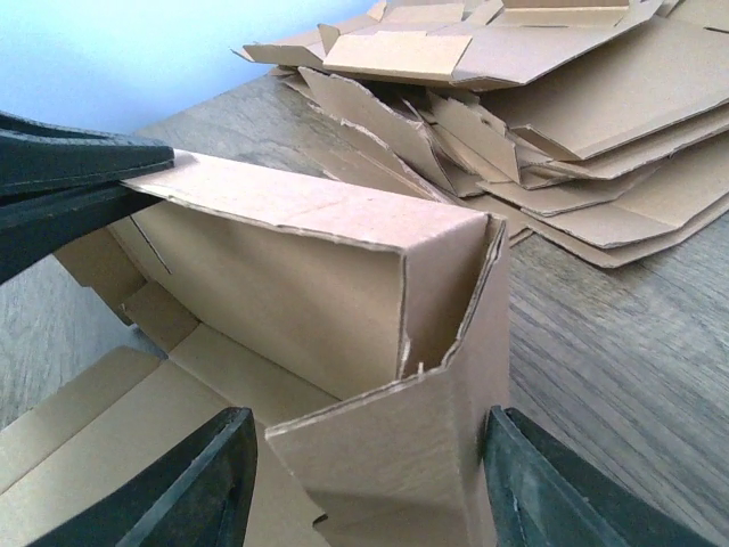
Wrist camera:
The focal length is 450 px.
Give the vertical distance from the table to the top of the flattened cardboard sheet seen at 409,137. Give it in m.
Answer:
approx. 0.073 m
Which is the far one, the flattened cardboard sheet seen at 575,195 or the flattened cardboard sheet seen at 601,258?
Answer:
the flattened cardboard sheet seen at 575,195
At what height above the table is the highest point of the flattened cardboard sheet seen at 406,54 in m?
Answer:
approx. 0.089 m
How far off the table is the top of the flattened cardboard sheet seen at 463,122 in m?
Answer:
approx. 0.049 m
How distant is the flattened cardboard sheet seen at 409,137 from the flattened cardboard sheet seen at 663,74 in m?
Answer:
approx. 0.215 m
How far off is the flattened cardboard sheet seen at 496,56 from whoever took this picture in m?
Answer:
approx. 0.365 m
